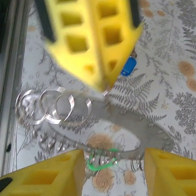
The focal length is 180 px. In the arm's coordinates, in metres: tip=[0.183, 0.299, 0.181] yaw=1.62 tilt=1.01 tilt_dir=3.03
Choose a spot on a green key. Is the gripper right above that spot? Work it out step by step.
Green key: at (102, 163)
Where the gripper would land: (82, 181)
Error right in the image ≈ 0.025 m
Error up in the image ≈ 0.023 m
Image right, in the arm's axes = (cos(yaw), sin(yaw)) = (cos(1.62), sin(1.62)) = (-0.049, 0.999)
Image up, in the arm's axes = (-sin(yaw), cos(yaw)) = (-0.999, -0.049)
Move = error right · image right + error up · image up = 0.025 · (-0.049, 0.999) + 0.023 · (-0.999, -0.049) = (-0.024, 0.024) m
Target = tip + move = (0.183, 0.299) + (-0.024, 0.024) = (0.159, 0.323) m
Length of the move = √((-0.024)² + 0.024²) = 0.034 m
Lined up (within 0.02 m)? 0.034 ≥ 0.02, so no
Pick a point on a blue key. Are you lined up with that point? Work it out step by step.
Blue key: at (128, 66)
Where the gripper would land: (82, 181)
Error right in the image ≈ 0.072 m
Error up in the image ≈ 0.196 m
Image right, in the arm's axes = (cos(yaw), sin(yaw)) = (cos(1.62), sin(1.62)) = (-0.049, 0.999)
Image up, in the arm's axes = (-sin(yaw), cos(yaw)) = (-0.999, -0.049)
Move = error right · image right + error up · image up = 0.072 · (-0.049, 0.999) + 0.196 · (-0.999, -0.049) = (-0.199, 0.062) m
Target = tip + move = (0.183, 0.299) + (-0.199, 0.062) = (-0.016, 0.361) m
Length of the move = √((-0.199)² + 0.062²) = 0.208 m
Lined up (within 0.02 m)? 0.208 ≥ 0.02, so no
